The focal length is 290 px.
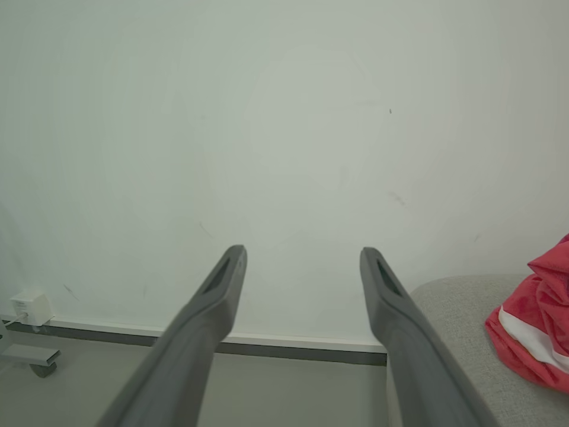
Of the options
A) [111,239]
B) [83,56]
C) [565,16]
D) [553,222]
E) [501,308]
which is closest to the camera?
[501,308]

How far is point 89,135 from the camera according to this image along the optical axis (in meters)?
0.68

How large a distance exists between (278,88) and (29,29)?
0.55m

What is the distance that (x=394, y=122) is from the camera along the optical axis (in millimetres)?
524

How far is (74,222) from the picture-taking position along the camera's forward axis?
0.77 m

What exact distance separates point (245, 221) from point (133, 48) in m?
0.40

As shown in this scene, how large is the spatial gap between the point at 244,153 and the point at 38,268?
2.398ft

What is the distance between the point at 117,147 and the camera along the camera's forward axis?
0.67 metres

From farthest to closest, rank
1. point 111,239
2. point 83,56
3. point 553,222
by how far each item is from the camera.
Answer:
point 111,239
point 83,56
point 553,222

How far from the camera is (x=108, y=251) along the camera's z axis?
30.41 inches

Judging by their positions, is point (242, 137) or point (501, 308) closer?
point (501, 308)

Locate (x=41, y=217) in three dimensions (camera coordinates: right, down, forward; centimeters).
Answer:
(-64.3, 1.1, 78.9)

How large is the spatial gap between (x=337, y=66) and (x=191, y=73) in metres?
0.28

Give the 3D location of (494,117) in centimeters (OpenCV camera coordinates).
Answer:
(36.2, -16.7, 47.9)

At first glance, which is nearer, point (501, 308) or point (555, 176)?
point (501, 308)

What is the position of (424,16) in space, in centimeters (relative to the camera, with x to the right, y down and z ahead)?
(22.4, -31.8, 46.5)

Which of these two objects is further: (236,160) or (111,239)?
(111,239)

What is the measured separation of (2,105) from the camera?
0.71 metres

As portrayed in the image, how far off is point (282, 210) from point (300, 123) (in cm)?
18.0

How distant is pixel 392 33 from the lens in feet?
1.59

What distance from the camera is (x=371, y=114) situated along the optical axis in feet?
1.74

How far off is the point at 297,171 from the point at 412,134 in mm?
229

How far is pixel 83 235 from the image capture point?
776 millimetres
